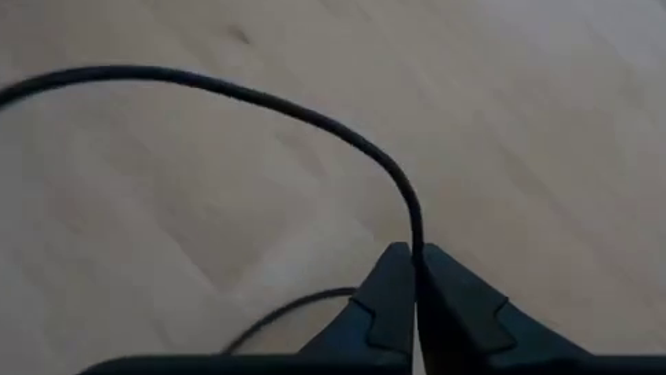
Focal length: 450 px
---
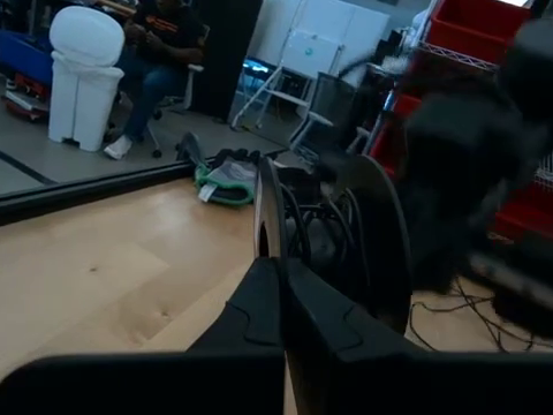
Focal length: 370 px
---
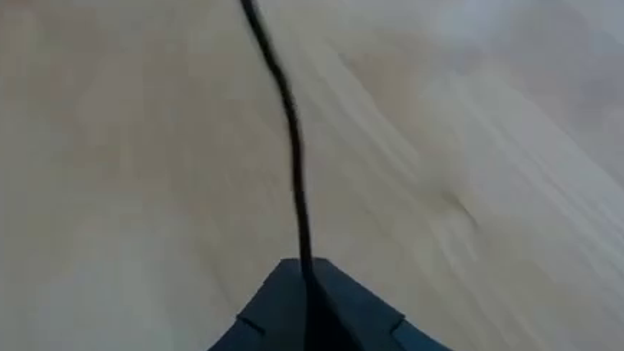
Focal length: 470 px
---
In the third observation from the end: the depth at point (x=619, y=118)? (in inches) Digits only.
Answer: 5.4
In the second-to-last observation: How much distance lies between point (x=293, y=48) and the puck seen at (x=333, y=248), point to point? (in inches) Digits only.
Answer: 196.4
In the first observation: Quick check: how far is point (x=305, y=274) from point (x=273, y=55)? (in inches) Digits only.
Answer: 2.8
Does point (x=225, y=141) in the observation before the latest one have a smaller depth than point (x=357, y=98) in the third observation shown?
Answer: No
